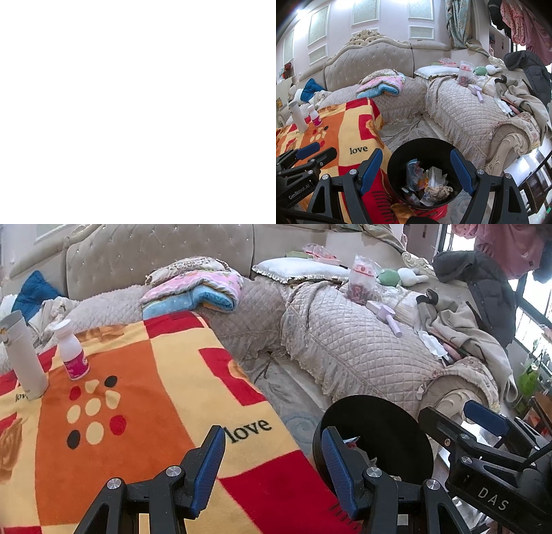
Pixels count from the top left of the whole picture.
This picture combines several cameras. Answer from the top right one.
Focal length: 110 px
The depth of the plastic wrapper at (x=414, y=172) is 30.4 centimetres.
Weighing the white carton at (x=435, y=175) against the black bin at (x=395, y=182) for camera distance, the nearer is the black bin.
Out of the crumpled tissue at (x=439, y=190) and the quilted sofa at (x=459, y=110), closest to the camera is the crumpled tissue.
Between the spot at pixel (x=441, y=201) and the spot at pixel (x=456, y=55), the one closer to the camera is the spot at pixel (x=441, y=201).
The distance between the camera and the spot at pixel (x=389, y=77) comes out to 99.7 centimetres.
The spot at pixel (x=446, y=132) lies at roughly 91.5 centimetres from the camera.
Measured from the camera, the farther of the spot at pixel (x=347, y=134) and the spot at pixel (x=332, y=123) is the spot at pixel (x=332, y=123).
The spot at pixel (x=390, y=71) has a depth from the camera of 111.7 centimetres.
